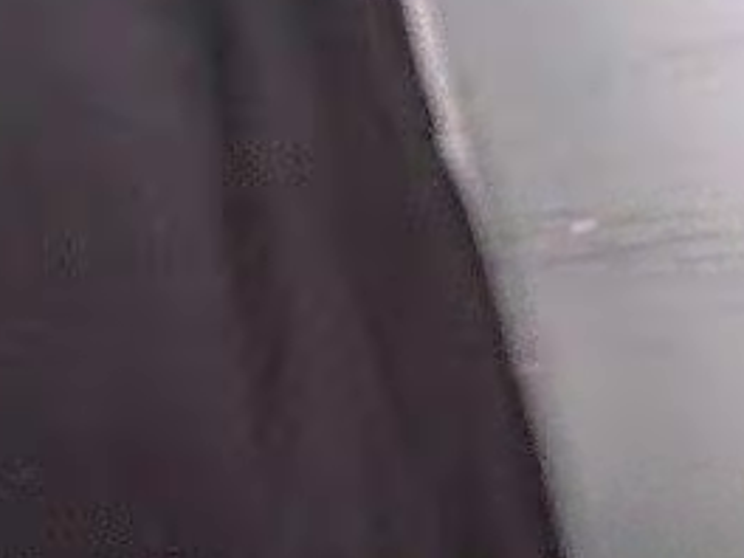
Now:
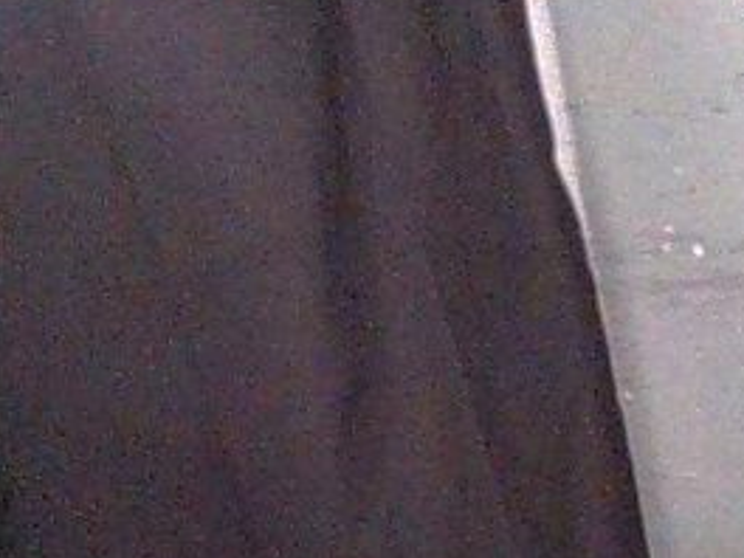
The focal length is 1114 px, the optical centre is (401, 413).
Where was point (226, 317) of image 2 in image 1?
[136, 313]
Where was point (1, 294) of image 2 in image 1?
out of view
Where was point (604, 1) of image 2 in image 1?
out of view
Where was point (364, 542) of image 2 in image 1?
[286, 522]
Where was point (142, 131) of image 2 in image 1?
[40, 138]
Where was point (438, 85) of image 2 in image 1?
[327, 79]
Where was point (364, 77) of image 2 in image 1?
[255, 75]
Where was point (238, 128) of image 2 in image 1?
[134, 130]
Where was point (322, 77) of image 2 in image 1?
[214, 77]
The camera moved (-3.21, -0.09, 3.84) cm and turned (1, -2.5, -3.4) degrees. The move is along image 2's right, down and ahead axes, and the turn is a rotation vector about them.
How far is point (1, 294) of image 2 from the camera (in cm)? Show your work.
In image 1: out of view, so can't triangulate
Estimated depth ~ 74.2 cm
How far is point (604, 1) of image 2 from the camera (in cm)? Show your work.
In image 1: out of view, so can't triangulate
Estimated depth ~ 79.5 cm
